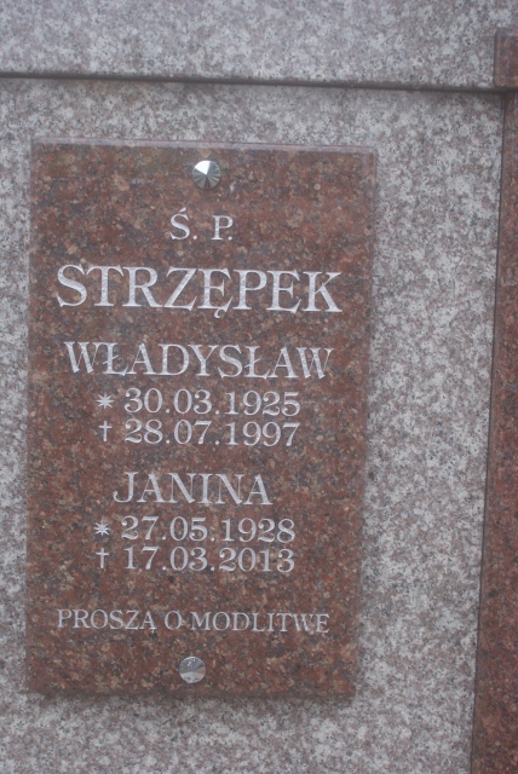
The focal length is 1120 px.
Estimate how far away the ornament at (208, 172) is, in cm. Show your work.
Opposite edges: (206, 159), (206, 189)
Physical size ~ 2.6 cm
Size in pixels = 189 - 159 = 30 px
Depth = focal length * physical size / size in pixels = 1120 * 2.6 / 30 = 97.1 cm
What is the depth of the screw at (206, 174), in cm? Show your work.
Opposite edges: (206, 159), (206, 189)
Physical size ~ 2.6 cm
Size in pixels = 189 - 159 = 30 px
Depth = focal length * physical size / size in pixels = 1120 * 2.6 / 30 = 97.1 cm
